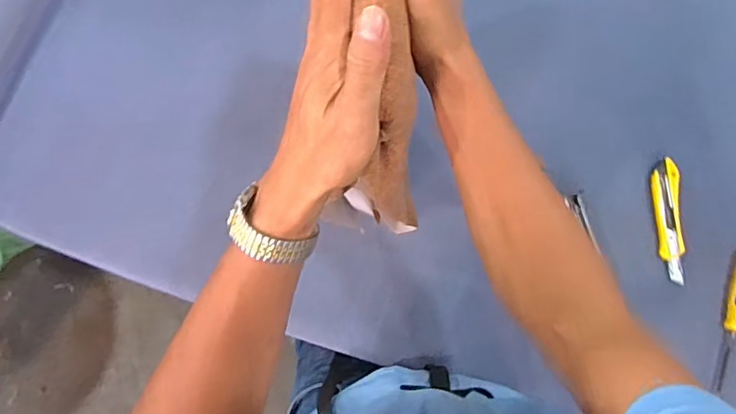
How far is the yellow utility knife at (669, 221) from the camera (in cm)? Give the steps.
Opposite edges: (666, 156), (675, 284)
Physical size across the view ≈ 17.7 cm
Apparent size = √((675 - 666)² + (284 - 156)²) = 128 px
Focal length ≈ 510 px
Depth = focal length × physical size / apparent size = 510 × 17.7 / 128 = 70.5 cm
